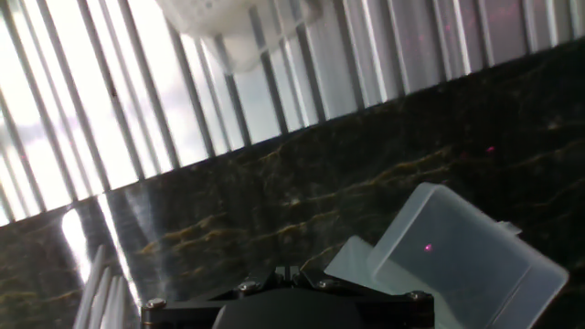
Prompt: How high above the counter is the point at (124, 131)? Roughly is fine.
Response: 0 millimeters

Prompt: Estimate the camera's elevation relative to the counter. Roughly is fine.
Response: 407 millimeters

